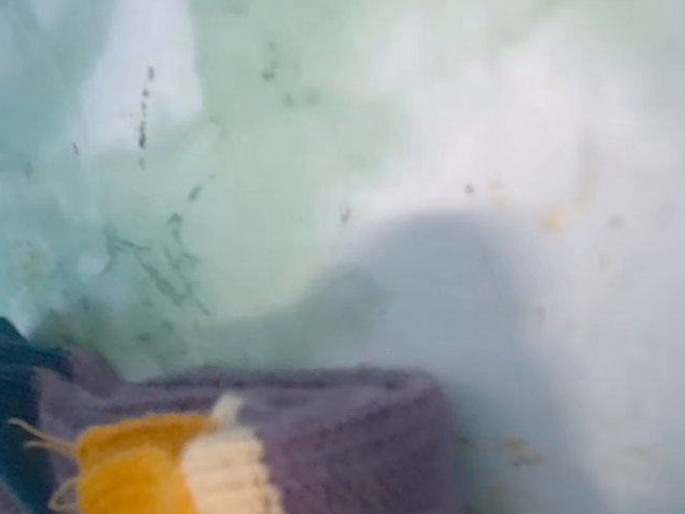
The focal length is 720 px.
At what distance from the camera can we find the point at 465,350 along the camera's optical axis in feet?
0.26

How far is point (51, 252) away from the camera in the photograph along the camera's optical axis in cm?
15.2

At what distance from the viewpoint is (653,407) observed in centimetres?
6.5

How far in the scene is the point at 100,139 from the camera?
0.431 ft

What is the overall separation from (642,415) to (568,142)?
2.5 cm

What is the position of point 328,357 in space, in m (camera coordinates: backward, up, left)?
(-0.096, -0.013, 0.002)

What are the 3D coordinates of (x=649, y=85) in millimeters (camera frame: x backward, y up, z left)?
(-64, 13, -26)

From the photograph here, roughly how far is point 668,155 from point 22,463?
0.394 feet

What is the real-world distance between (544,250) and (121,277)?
8.5 cm

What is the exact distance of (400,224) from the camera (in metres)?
0.09

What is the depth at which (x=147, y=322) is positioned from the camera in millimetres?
128

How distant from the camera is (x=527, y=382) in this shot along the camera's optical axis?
0.07 metres

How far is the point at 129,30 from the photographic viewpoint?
0.12 metres

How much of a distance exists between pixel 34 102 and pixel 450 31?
10.0cm

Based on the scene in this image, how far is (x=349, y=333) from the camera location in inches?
3.64

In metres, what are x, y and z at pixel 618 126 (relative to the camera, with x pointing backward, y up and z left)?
(-0.066, 0.010, -0.025)
